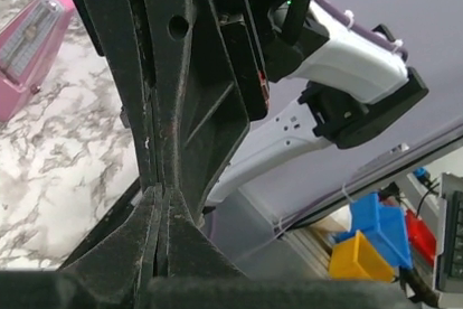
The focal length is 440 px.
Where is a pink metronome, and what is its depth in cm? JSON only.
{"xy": [5, 75], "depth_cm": 61.2}
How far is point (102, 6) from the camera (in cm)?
17.6
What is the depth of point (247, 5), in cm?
19.8
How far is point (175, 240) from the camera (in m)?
0.097
